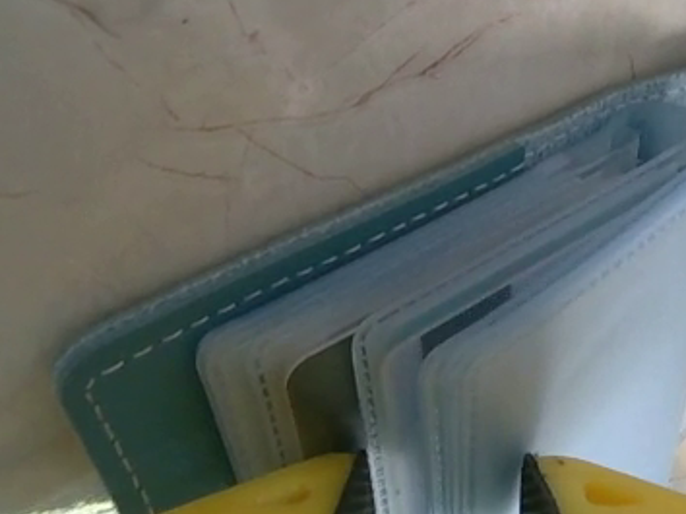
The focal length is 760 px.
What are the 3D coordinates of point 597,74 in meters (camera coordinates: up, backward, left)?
(0.025, -0.099, -0.035)

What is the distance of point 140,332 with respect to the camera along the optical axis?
80mm

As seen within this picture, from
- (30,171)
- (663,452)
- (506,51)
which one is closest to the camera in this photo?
(30,171)

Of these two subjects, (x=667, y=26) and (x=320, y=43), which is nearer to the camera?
(x=320, y=43)

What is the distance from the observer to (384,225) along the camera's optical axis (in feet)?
0.294

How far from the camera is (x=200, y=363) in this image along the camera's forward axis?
0.276 feet

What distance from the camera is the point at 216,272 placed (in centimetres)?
8.3

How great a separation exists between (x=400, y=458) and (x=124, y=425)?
0.030 m

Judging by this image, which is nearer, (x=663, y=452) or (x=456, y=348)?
(x=456, y=348)

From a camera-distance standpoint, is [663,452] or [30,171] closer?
[30,171]

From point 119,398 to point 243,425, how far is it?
13 mm

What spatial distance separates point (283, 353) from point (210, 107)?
0.085ft

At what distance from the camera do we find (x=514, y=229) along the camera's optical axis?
3.56 inches

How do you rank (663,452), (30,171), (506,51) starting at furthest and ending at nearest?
(663,452) → (506,51) → (30,171)

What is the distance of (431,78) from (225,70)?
25 millimetres

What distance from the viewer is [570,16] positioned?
9.1 centimetres

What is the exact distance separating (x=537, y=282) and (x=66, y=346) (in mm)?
50

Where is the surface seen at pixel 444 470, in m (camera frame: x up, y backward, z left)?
(-0.024, -0.088, -0.012)

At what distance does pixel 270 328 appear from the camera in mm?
83

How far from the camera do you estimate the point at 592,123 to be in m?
0.101

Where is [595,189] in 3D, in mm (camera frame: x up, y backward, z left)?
(9, -96, -33)

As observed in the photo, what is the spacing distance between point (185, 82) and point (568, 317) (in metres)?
0.051

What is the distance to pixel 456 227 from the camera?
0.301 feet
